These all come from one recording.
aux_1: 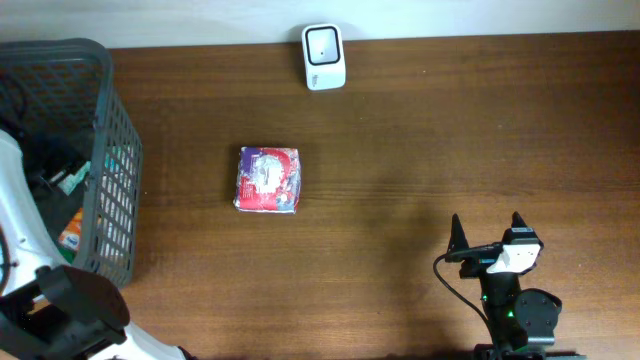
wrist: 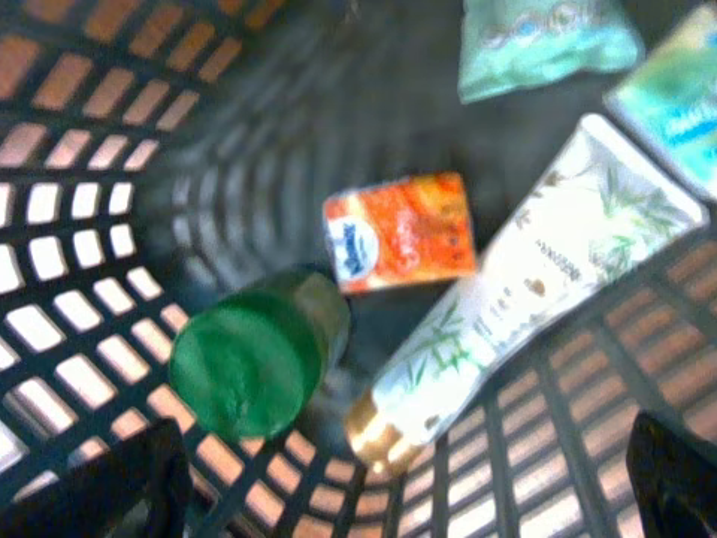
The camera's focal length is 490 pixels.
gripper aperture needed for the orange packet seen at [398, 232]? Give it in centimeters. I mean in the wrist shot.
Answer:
5.4 cm
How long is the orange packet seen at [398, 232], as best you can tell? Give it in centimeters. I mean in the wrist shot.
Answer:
7.9 cm
